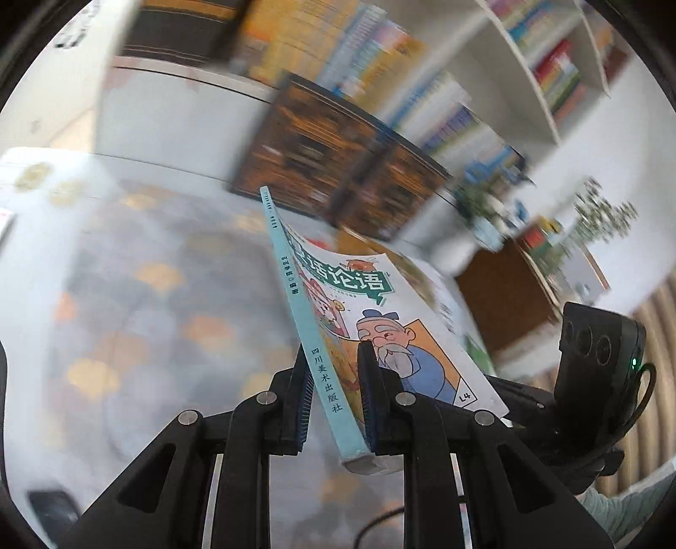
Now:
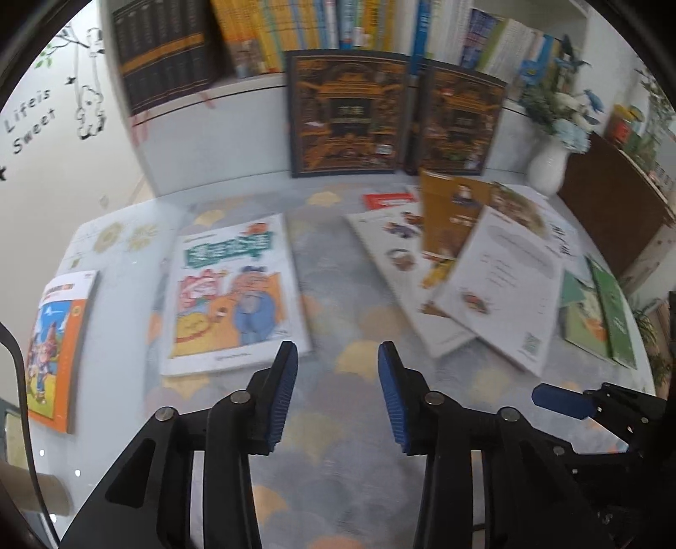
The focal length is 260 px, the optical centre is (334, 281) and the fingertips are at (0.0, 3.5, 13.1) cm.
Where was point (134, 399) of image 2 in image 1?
[33, 387]
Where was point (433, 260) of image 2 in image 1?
[338, 310]
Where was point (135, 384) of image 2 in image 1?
[35, 369]
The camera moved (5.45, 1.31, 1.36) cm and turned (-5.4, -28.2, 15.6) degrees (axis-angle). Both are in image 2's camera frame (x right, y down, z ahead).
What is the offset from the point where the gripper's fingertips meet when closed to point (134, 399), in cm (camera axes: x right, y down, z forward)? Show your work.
Match in image 1: (33, 387)
Lens distortion: too large to triangulate
Depth ≈ 20.4 cm
Right of the camera ≈ -22.7 cm
Down from the camera ≈ 13.3 cm
From the fingertips = (right, down, depth) − fingertips = (-22.7, 13.3, 20.4) − (0.0, 3.5, 13.1) = (-22.7, 9.8, 7.3) cm
Between the fingers? no
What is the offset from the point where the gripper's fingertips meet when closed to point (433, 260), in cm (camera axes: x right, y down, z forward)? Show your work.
Match in image 1: (338, 310)
Lens distortion: too large to triangulate
Depth ≈ 30.8 cm
Right of the camera ≈ 12.4 cm
Down from the camera ≈ -2.6 cm
From the fingertips = (right, down, depth) − fingertips = (12.4, -2.6, 30.8) − (0.0, 3.5, 13.1) = (12.4, -6.1, 17.7) cm
Between the fingers? no
